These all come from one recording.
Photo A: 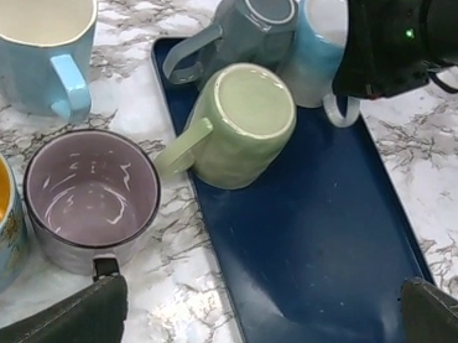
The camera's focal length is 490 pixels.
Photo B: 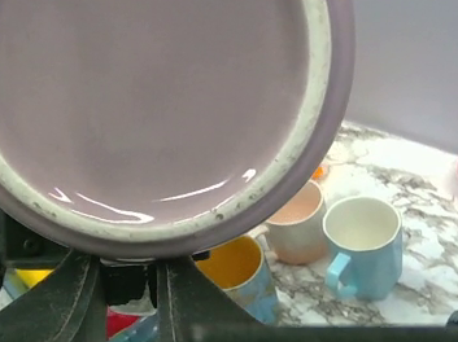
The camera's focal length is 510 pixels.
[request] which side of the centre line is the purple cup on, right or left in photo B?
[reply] left
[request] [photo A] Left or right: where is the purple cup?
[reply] left
